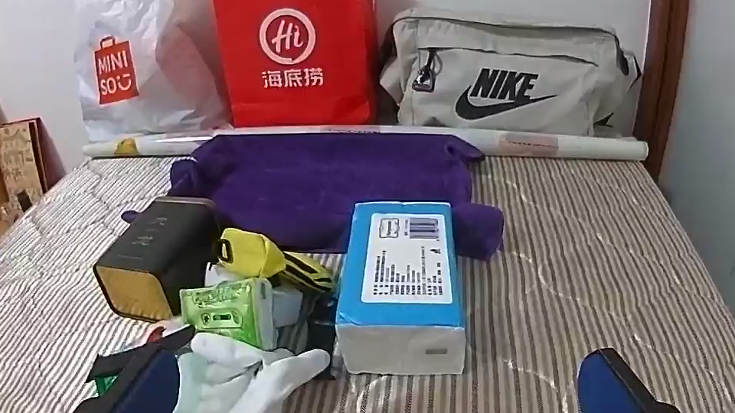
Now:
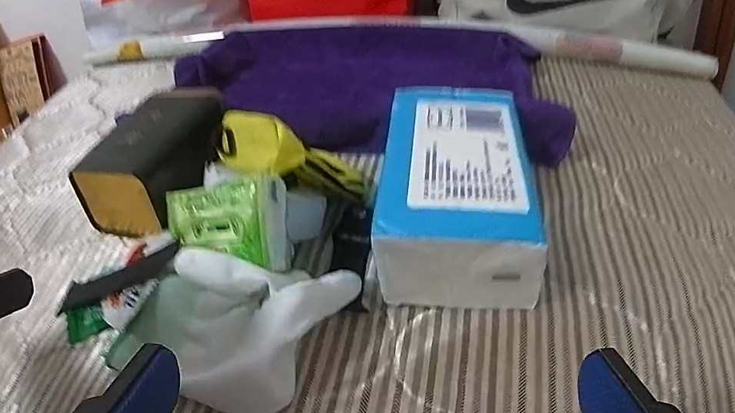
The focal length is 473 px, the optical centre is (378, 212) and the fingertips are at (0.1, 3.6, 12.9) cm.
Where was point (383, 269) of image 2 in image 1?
[344, 348]
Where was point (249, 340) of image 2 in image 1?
[247, 400]
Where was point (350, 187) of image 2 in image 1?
[320, 284]
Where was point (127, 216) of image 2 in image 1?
[142, 304]
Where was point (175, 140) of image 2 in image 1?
[181, 243]
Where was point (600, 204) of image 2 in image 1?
[524, 287]
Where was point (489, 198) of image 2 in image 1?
[423, 293]
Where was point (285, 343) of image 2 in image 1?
[274, 402]
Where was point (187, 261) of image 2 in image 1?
[200, 343]
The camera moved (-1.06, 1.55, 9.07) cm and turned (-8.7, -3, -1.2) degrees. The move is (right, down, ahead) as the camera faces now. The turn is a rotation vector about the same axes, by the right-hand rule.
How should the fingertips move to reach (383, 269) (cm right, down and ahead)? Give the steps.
In image 1: (344, 348)
Lens distortion: too large to triangulate
Estimated depth ≈ 24.2 cm
Right of the camera = (x − centre x) × depth / focal length = (383 − 378) × 24.2 / 473 = 0.3 cm
Down from the camera = (y − centre y) × depth / focal length = (269 − 212) × 24.2 / 473 = 2.9 cm
From the fingertips = (right, down, depth) − fingertips = (0.3, 2.9, 24.2) − (0.1, 3.6, 12.9) = (0.2, -0.7, 11.3) cm
Would the fingertips close on that exact spot? no
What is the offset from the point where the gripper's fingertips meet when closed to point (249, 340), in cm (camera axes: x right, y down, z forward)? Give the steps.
In image 1: (247, 400)
Lens distortion: too large to triangulate
Estimated depth ≈ 21.6 cm
Right of the camera ≈ -6.3 cm
Down from the camera ≈ 6.2 cm
From the fingertips = (right, down, depth) − fingertips = (-6.3, 6.2, 21.6) − (0.1, 3.6, 12.9) = (-6.4, 2.6, 8.7) cm
Would the fingertips close on that exact spot? no
